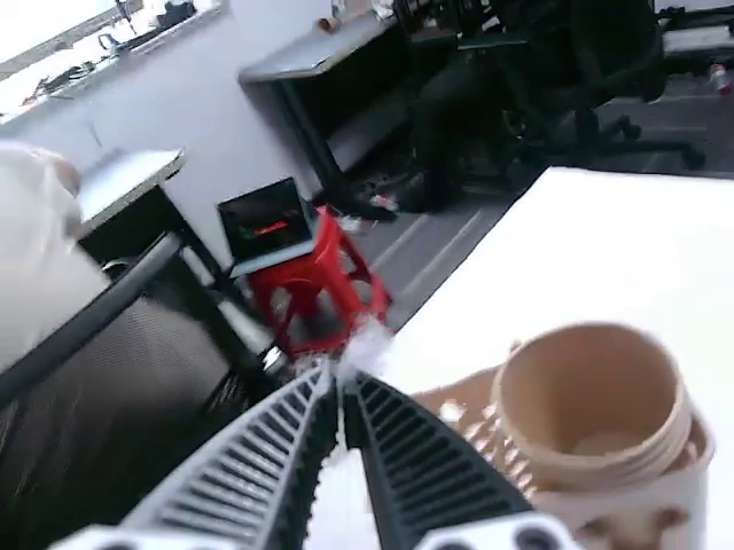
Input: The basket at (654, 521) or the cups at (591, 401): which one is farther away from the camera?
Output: The cups, I'd say.
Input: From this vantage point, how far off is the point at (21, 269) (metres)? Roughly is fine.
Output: The depth is 0.61 m.
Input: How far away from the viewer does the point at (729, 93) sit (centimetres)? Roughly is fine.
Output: Roughly 183 cm.
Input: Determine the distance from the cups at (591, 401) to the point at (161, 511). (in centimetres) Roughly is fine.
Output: About 23 cm, straight-line.
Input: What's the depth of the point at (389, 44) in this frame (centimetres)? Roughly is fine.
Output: Depth: 197 cm.
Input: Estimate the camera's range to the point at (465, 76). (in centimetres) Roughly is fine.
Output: Looks like 158 cm.
